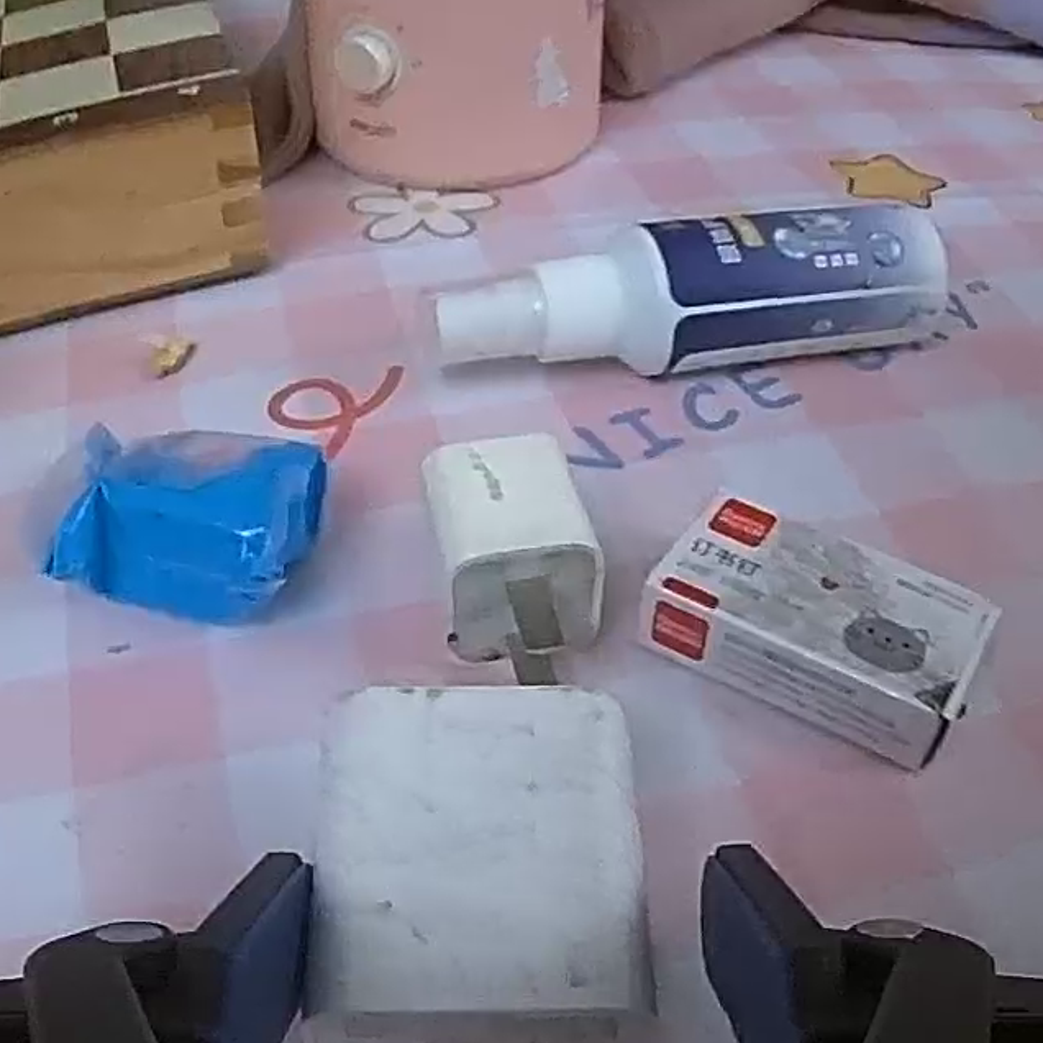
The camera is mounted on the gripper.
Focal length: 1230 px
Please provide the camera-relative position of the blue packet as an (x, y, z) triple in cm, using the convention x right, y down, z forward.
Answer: (-5.7, -1.0, 20.6)
